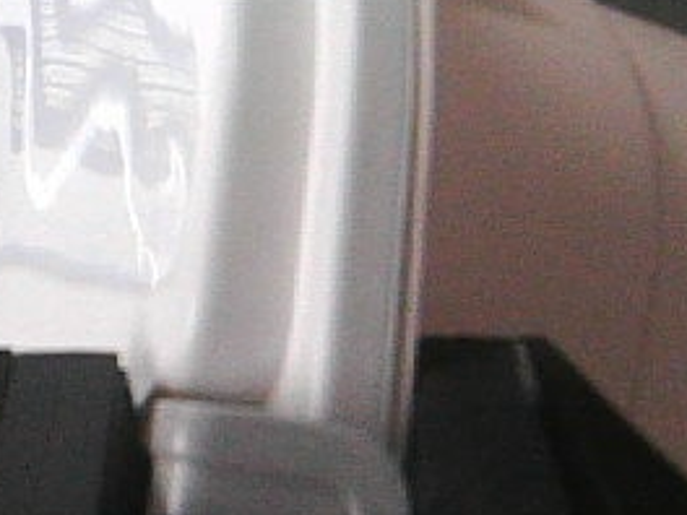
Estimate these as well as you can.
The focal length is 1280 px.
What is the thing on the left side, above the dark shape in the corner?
A shiny, pale, plastic-looking object
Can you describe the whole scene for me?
This is a blurry close-up of a glossy white and grey object with bright reflections, filling the left and middle of the view. Two black shapes, probably gripper fingers, sit along the bottom on either side of it. A plain brownish-pink surface takes up the right side.
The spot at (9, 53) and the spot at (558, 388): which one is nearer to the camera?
Pretty sure it's the spot at (558, 388).
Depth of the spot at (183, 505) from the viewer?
About 92 mm from the camera.
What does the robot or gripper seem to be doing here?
Probably gripping or reaching for a shiny object
